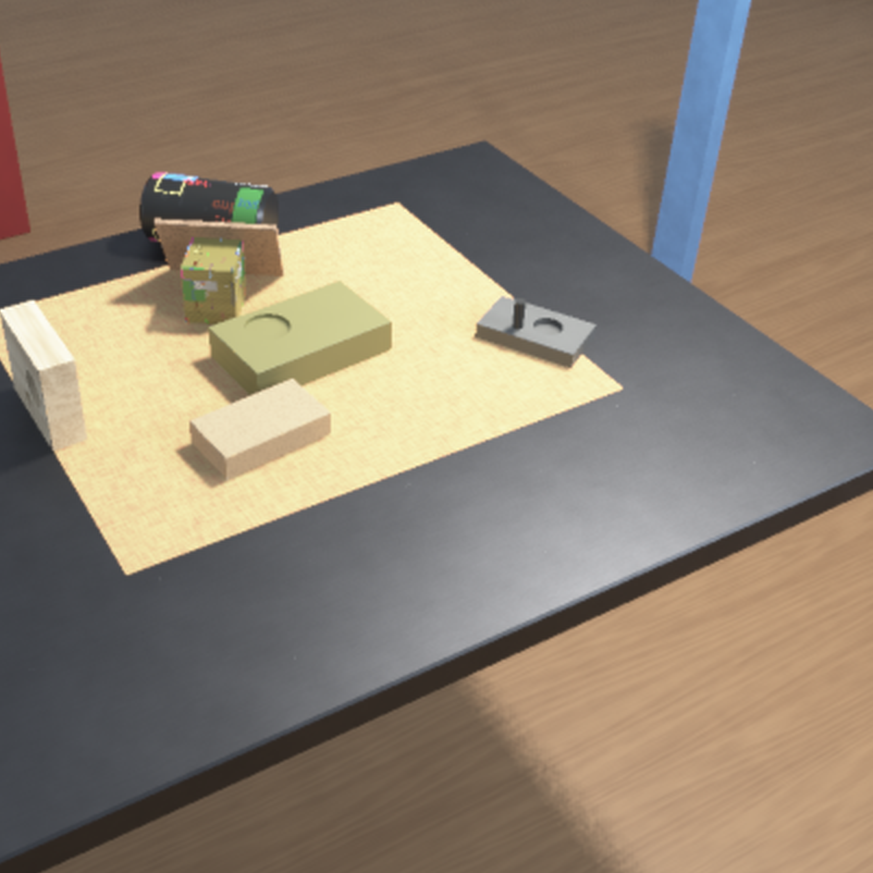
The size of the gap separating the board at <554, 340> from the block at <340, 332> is 3.1 inches.
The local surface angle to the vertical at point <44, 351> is 89 deg.
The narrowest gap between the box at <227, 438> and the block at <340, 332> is 0.4 inches.
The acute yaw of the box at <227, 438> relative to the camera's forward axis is 49 deg.
